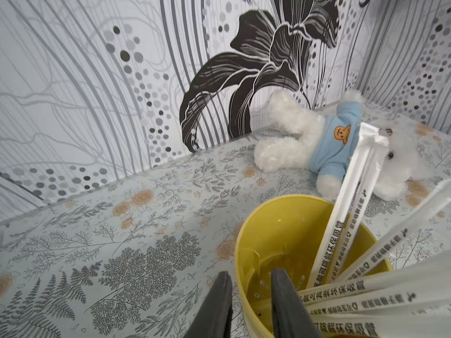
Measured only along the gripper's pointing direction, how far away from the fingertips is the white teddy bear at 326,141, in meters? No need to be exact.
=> approx. 0.30 m
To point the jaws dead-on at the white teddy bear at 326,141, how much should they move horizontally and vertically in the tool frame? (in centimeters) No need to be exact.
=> 15 cm right; 3 cm down
